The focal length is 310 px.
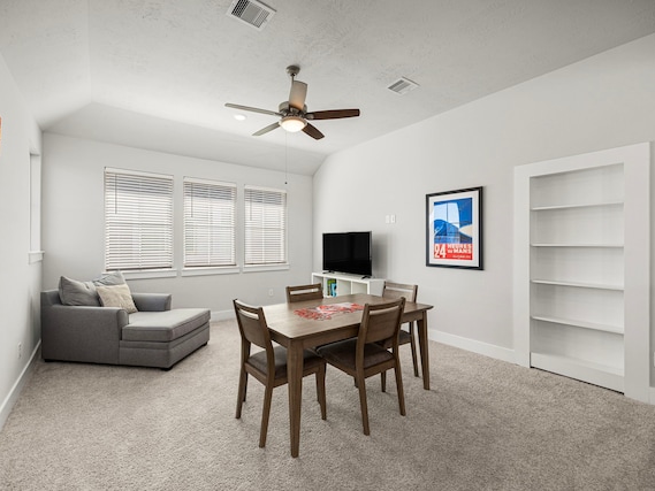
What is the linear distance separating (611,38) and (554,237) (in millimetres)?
1738

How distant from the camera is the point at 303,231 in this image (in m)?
6.21

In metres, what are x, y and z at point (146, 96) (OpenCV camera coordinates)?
(-2.03, -1.67, 3.41)

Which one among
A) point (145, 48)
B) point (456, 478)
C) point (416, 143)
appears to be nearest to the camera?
point (456, 478)

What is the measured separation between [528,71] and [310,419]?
3.72m

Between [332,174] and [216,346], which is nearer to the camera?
[216,346]

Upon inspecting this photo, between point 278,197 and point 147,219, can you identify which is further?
point 278,197

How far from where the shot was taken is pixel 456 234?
395cm

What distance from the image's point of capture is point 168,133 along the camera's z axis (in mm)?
4321

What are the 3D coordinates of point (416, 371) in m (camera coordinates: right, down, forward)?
(0.84, 1.21, 3.05)

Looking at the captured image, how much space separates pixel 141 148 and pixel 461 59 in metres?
4.23

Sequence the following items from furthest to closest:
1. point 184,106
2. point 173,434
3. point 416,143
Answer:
point 416,143, point 184,106, point 173,434

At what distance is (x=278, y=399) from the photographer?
2.58m

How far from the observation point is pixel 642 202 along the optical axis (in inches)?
106

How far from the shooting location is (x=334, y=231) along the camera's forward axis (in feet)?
19.0

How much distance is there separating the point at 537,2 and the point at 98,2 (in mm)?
2962

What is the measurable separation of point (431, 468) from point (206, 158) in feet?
16.0

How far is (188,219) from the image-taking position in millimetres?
4897

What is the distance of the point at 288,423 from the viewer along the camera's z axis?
88.0 inches

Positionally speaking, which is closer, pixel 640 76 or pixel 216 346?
pixel 640 76

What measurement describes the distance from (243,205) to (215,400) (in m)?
3.57

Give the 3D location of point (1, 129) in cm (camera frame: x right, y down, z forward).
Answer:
(-231, -83, 211)

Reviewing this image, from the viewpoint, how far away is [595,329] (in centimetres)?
304
